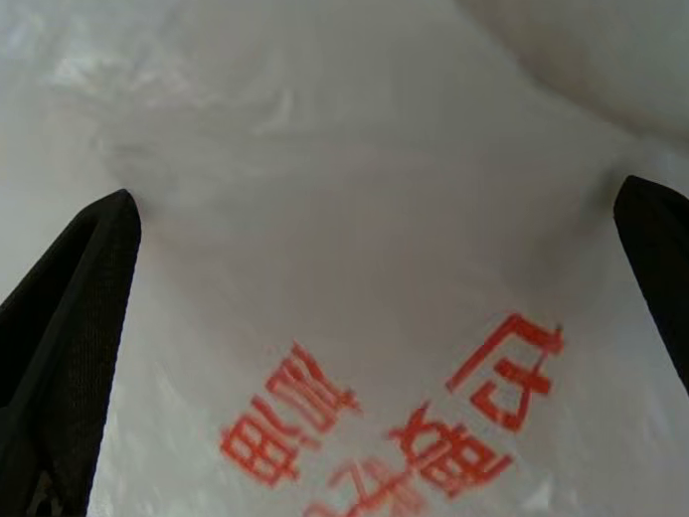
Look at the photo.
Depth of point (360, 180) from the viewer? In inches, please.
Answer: 5.4
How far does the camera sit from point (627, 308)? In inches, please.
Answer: 5.3
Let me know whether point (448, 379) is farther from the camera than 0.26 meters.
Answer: No.
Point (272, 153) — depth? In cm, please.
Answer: 14.1
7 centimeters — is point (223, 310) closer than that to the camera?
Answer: No.
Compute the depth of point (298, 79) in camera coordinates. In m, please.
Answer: 0.137
